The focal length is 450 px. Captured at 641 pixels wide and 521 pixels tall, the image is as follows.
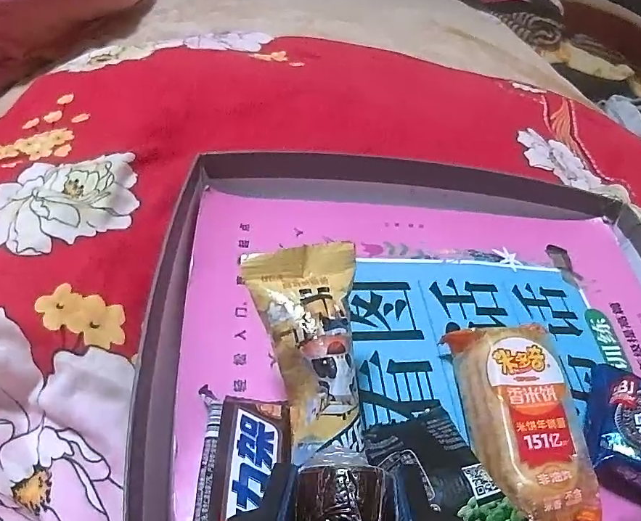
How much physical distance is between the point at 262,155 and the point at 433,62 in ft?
1.473

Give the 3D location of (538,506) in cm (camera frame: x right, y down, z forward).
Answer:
(7.6, 8.2, 12.5)

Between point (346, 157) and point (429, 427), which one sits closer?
point (429, 427)

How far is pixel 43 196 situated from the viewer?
0.227m

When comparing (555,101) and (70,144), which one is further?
(555,101)

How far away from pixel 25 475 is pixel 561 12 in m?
1.813

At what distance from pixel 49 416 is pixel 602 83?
1.789 meters

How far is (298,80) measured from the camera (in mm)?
429

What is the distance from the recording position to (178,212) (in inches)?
8.28

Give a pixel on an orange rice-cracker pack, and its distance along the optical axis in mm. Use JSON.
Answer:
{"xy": [530, 424], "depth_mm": 147}

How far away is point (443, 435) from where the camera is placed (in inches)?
5.56

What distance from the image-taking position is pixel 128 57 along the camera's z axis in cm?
46.4

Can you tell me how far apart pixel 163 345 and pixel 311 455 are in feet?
0.258

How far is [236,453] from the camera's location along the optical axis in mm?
136

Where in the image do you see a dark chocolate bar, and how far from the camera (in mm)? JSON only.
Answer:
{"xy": [243, 468], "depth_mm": 132}

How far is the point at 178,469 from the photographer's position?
5.69 inches

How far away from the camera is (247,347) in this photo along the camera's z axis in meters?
0.190

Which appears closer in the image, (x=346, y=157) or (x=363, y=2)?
(x=346, y=157)

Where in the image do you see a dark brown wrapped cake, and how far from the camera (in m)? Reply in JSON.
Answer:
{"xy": [343, 519], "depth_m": 0.096}

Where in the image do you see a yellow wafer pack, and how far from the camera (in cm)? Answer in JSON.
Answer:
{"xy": [312, 337], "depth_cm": 13.9}

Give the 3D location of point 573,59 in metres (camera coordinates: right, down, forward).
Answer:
(0.861, -0.777, 1.310)

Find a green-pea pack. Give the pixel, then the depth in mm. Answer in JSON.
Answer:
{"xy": [493, 515], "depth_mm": 114}

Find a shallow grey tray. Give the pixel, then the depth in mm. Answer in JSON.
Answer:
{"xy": [156, 330], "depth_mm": 166}
